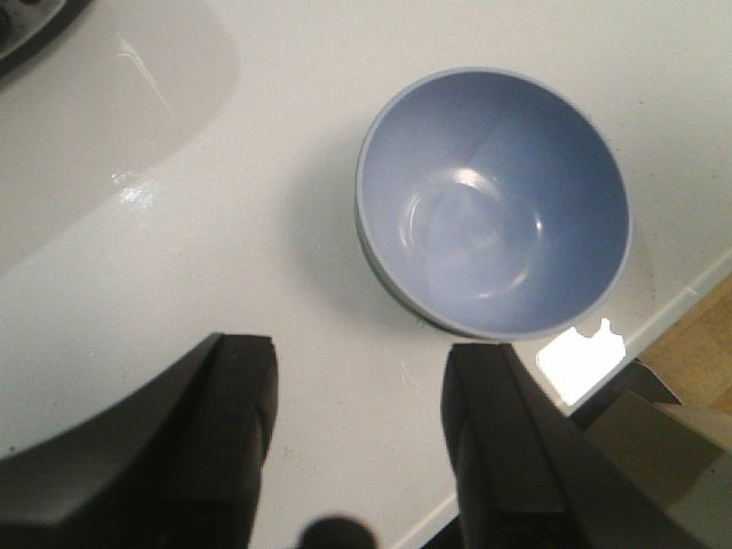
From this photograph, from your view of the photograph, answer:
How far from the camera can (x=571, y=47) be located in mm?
356

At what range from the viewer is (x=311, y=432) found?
31.3 cm

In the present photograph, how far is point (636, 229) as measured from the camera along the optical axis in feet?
1.096

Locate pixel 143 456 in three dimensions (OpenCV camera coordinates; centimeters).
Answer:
(-2.9, 2.7, 7.3)

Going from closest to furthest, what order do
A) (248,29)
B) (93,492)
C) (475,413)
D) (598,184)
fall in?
(93,492) < (475,413) < (598,184) < (248,29)

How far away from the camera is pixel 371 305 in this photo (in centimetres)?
32.6

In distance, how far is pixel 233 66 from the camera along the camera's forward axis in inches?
14.04

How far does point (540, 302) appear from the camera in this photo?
0.278 m

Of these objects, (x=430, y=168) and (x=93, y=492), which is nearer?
(x=93, y=492)

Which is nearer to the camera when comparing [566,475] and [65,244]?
[566,475]

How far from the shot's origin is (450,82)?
279 mm

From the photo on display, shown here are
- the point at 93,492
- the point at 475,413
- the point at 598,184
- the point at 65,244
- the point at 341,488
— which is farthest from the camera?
the point at 65,244

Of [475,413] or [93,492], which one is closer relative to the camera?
[93,492]

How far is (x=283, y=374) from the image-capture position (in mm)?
319

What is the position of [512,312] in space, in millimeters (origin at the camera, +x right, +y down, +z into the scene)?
(72, 31, 278)

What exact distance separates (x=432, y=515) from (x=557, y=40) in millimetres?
293

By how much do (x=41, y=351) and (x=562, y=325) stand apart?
282 mm

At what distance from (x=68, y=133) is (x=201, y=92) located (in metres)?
0.085

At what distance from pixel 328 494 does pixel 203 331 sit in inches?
4.52

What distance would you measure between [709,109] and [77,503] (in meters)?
0.391

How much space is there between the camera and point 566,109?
28.3 centimetres

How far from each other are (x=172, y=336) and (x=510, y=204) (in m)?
0.207

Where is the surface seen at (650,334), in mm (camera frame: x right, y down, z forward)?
(162, 49, 323)
